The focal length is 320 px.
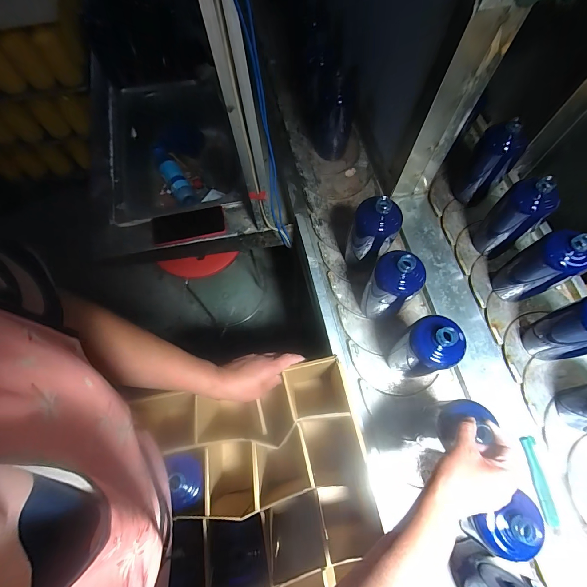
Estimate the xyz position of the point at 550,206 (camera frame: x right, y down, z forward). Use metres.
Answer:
(0.439, -0.148, 0.539)

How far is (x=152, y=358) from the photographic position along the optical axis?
0.40m

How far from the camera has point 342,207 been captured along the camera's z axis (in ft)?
2.37

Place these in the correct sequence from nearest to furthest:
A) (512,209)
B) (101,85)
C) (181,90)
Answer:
(512,209), (181,90), (101,85)

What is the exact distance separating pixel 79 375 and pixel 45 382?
0.088 feet

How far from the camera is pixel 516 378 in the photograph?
588 mm

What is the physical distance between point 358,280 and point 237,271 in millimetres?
829

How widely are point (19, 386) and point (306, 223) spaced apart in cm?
60.4

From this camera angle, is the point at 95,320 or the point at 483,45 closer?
the point at 95,320

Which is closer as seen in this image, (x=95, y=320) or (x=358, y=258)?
(x=95, y=320)

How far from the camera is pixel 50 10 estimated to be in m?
0.98

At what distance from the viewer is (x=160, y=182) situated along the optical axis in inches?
37.62

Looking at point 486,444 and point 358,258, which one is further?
point 358,258

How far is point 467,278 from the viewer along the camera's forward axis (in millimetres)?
660

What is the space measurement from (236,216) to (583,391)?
0.75 metres

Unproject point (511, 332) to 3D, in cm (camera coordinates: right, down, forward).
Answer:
(43.1, 7.7, 62.0)

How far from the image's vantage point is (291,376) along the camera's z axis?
2.235 feet

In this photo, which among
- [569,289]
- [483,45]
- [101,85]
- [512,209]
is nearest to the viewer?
[483,45]

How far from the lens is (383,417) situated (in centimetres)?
55.7

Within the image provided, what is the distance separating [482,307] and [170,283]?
45.85 inches

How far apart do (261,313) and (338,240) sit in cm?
72.7

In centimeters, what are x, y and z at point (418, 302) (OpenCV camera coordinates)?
(26.0, 2.0, 65.3)

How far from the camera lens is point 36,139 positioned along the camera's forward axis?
1.21 metres
